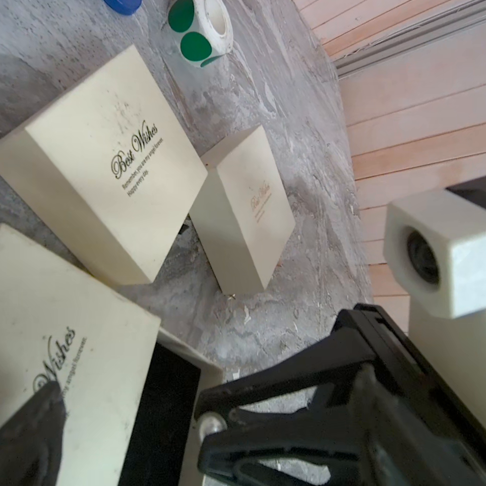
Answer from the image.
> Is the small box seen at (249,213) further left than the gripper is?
Nope.
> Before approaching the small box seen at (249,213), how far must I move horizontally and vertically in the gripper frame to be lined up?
Right 30 mm, then down 29 mm.
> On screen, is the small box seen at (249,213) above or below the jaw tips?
Above.
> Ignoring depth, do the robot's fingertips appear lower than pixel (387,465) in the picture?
Nope.
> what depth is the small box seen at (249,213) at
239 mm.
